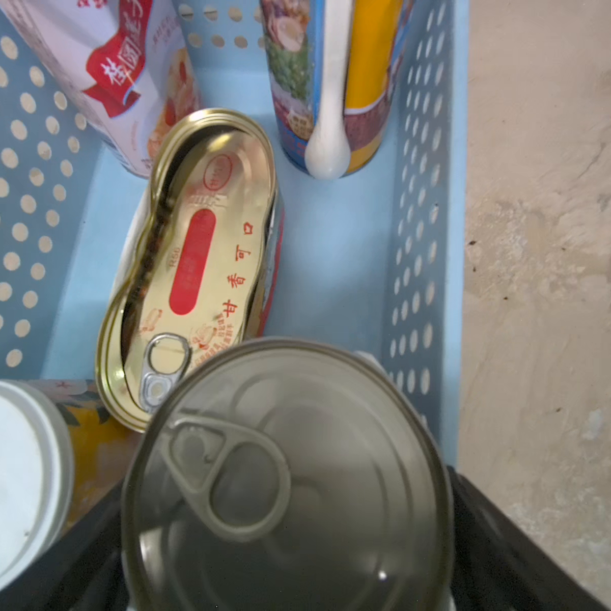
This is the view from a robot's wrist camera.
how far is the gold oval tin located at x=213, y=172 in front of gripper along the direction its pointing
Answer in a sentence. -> Projected onto the approach axis, the distance from the fingertips to the gold oval tin located at x=213, y=172 comes to 12.3 centimetres.
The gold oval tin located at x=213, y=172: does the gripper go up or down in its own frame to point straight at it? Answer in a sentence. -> To aim directly at the gold oval tin located at x=213, y=172, the end effector must shift, in its own frame, up.
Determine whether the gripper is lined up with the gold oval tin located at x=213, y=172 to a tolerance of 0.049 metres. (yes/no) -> No
